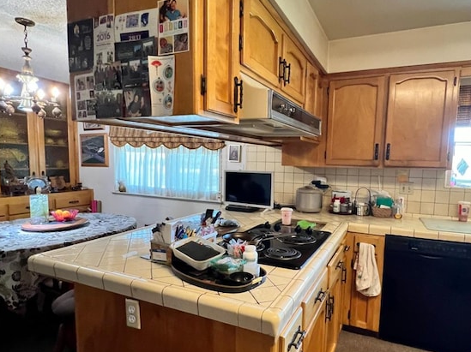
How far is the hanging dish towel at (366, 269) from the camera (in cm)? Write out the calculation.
Endpoints: (365, 242), (368, 297)
Physical span ≈ 40.9 cm
Span in pixels = √((368 - 365)² + (297 - 242)²) = 55 px
Focal length ≈ 300 px
Distance = focal length × physical span / span in pixels = 300 × 40.9 / 55 = 223.1 cm
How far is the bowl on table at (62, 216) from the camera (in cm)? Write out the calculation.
Endpoints: (50, 214), (77, 216)
Physical span ≈ 24.5 cm
Span in pixels = √((77 - 50)² + (216 - 214)²) = 27 px
Distance = focal length × physical span / span in pixels = 300 × 24.5 / 27 = 272.2 cm
